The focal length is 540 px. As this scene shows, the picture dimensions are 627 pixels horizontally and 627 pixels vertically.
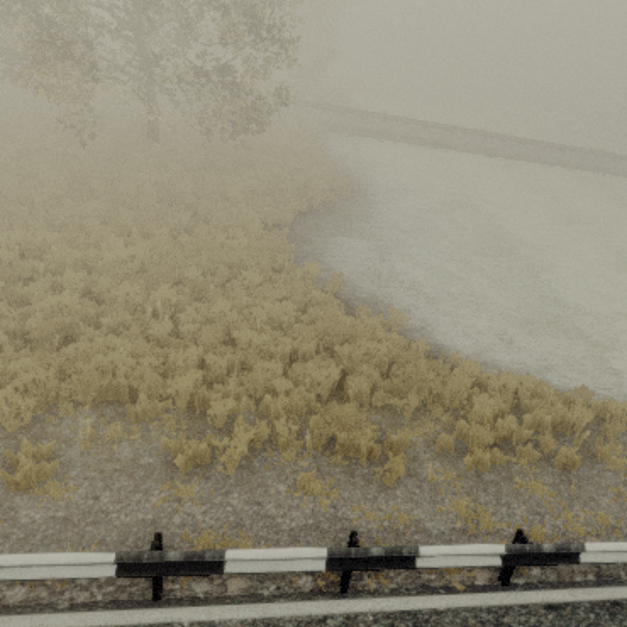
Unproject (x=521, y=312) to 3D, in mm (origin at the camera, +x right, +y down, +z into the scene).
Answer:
(5797, -32, 14378)

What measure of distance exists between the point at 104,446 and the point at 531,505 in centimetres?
620

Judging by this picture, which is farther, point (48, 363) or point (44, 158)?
point (44, 158)

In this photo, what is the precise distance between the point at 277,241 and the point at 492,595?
10.5 m

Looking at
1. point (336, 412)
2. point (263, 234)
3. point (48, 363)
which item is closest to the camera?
point (336, 412)

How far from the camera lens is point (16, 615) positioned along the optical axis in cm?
603

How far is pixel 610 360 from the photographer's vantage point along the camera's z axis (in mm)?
12619

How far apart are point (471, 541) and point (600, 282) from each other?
1338cm

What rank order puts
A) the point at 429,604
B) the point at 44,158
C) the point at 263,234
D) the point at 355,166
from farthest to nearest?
the point at 355,166 → the point at 44,158 → the point at 263,234 → the point at 429,604

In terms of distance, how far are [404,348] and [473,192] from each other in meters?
16.6

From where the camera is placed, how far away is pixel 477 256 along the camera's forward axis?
57.9 feet

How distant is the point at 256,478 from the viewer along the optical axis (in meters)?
7.95

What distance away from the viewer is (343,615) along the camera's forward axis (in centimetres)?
609

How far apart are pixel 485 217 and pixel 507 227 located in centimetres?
116

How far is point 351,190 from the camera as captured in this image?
72.2 ft

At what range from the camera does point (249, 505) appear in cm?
753

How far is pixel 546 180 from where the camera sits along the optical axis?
31871 millimetres

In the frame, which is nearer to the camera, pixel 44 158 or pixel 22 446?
pixel 22 446

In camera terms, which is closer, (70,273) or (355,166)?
(70,273)

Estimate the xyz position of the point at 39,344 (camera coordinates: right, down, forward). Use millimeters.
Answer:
(-4611, 500, 10349)

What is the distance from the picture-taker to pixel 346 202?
2050cm

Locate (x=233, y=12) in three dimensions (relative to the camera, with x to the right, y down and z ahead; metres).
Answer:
(-2.38, -9.26, 16.81)
